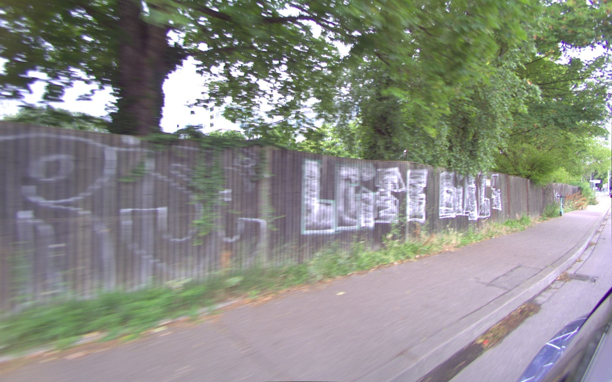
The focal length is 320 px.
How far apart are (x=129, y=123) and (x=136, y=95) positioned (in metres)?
0.49

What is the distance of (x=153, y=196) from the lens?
12.8 ft

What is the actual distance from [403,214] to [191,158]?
16.3ft

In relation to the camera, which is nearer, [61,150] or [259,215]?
[61,150]

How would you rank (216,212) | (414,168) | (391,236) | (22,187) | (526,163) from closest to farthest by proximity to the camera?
(22,187), (216,212), (391,236), (414,168), (526,163)

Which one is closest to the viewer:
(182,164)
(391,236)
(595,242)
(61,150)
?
(61,150)

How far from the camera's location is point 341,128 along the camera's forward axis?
8849 mm

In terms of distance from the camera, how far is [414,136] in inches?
307

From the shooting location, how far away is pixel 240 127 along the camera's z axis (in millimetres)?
6138

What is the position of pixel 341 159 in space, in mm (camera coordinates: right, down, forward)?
(756, -515, 6015)

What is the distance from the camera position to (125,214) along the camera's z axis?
3715mm

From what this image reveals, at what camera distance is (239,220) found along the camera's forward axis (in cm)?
467

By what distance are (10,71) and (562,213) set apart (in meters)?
24.8

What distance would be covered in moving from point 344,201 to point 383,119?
4.17 metres

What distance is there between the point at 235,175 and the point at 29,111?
338 centimetres

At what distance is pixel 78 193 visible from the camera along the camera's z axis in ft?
11.3

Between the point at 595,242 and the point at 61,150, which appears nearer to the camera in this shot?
the point at 61,150

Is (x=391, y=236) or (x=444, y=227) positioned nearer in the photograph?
(x=391, y=236)

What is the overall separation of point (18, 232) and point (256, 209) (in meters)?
2.69

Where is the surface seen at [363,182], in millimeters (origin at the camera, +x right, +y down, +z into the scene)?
(1260, -99, 6444)

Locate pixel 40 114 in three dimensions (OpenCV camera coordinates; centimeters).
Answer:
(-391, -105, 475)

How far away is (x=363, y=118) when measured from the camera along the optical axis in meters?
7.97

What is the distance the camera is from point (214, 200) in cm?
426
